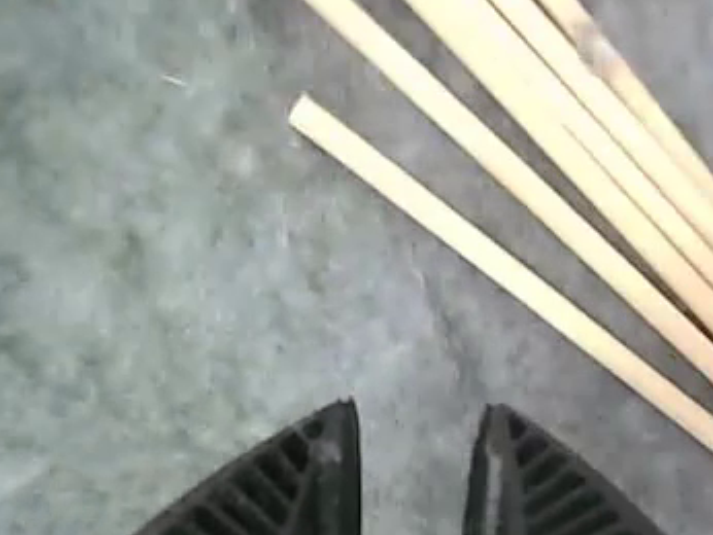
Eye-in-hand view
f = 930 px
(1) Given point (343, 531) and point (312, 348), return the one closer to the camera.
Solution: point (343, 531)
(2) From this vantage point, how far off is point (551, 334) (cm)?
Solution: around 18.0 centimetres
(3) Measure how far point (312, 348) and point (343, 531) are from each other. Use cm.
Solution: around 5.4 centimetres
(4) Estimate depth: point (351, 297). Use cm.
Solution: around 17.4 centimetres
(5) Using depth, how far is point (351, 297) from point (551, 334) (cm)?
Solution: around 4.0 centimetres
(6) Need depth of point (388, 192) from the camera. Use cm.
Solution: around 17.2 centimetres
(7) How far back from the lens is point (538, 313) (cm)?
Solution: around 17.8 centimetres
